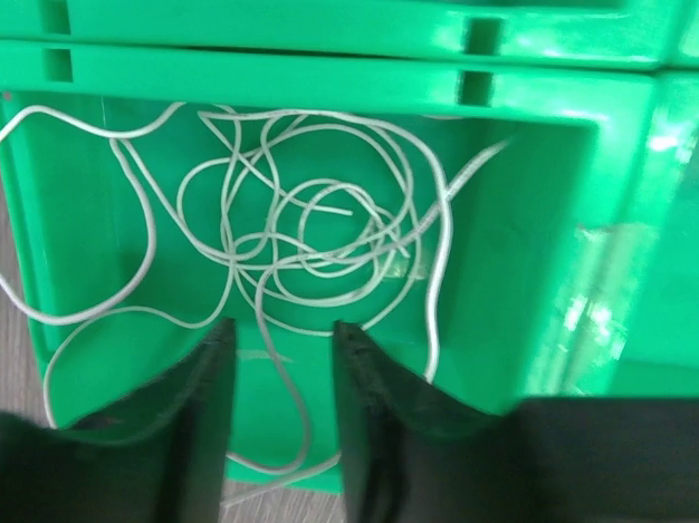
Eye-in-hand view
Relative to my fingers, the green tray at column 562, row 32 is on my right.
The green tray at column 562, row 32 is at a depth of nine centimetres.
